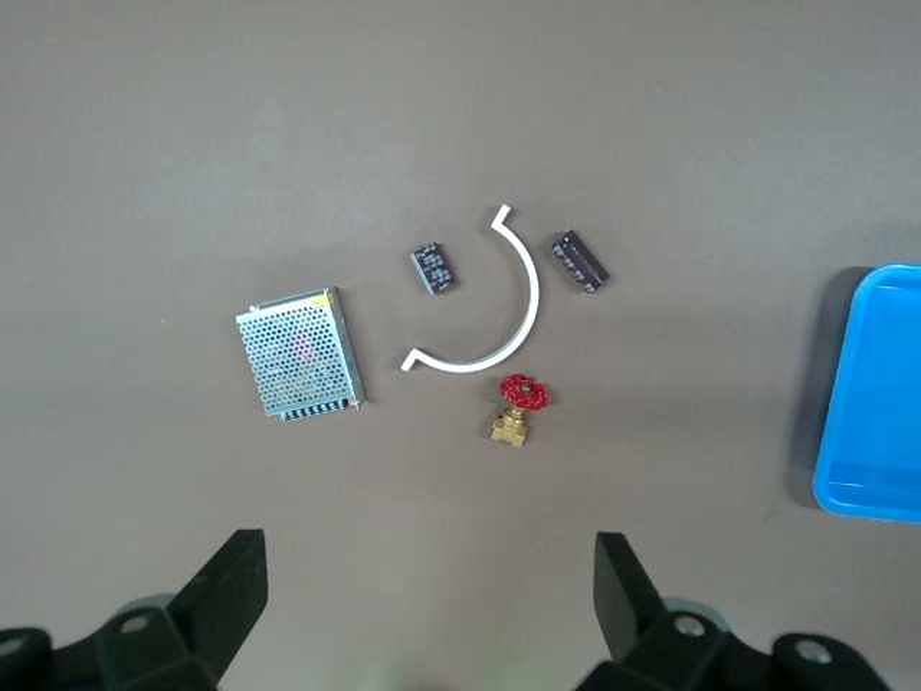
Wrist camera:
The white curved clamp: how far in front of the fingers, along the direction the hand points? 0.416m
The red valve: how far in front of the fingers, along the direction the hand points? 0.410m
Gripper needs to go left or right to reach the red valve? right
The white curved clamp sits on which side of the fingers, left or right? right
